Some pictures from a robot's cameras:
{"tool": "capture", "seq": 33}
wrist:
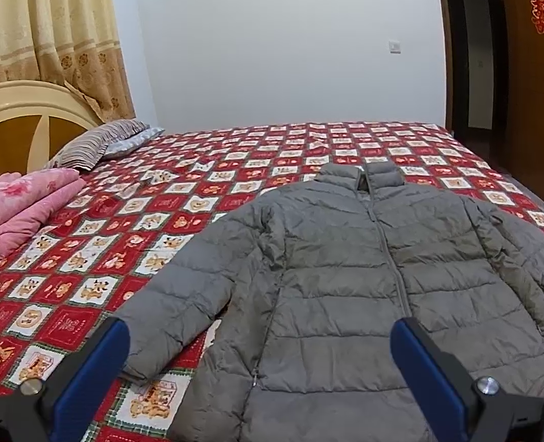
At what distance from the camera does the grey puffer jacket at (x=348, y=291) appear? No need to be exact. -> 40 cm
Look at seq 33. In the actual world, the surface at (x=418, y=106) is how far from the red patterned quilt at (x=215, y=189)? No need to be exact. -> 209 cm
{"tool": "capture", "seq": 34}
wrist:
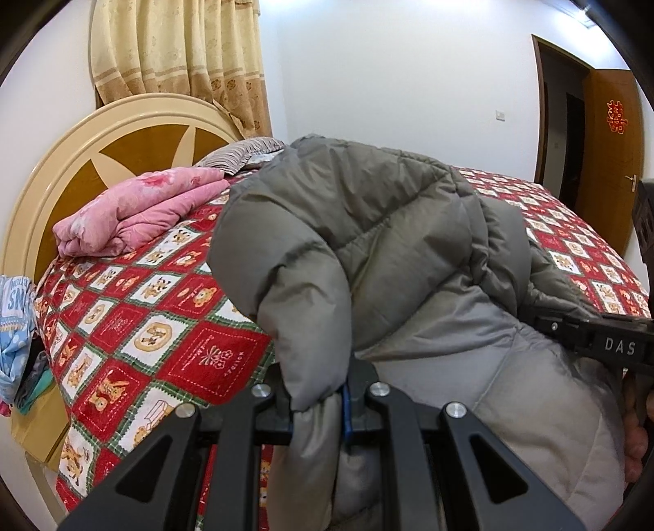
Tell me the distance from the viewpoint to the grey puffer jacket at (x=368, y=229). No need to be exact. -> 14 cm
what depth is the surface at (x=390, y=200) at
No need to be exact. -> 14 cm
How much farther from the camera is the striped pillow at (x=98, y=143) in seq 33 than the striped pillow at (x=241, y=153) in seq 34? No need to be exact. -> 19 cm
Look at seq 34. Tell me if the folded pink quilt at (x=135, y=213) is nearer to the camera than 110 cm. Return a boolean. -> true
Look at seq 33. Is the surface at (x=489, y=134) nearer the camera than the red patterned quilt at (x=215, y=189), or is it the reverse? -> the red patterned quilt at (x=215, y=189)
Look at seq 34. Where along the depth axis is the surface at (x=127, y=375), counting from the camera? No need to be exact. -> 20 cm
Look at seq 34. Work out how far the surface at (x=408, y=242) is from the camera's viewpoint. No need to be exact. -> 13 cm
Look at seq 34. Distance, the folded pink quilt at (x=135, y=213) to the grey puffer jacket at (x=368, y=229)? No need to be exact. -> 63 cm
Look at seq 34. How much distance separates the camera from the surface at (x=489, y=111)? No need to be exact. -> 145 cm
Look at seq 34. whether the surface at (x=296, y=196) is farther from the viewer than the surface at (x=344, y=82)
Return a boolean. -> false
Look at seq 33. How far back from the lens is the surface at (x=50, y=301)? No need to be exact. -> 44 cm
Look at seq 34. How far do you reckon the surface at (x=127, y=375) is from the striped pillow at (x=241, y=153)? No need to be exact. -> 123 cm
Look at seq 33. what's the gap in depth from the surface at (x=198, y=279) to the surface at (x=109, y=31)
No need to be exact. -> 116 cm
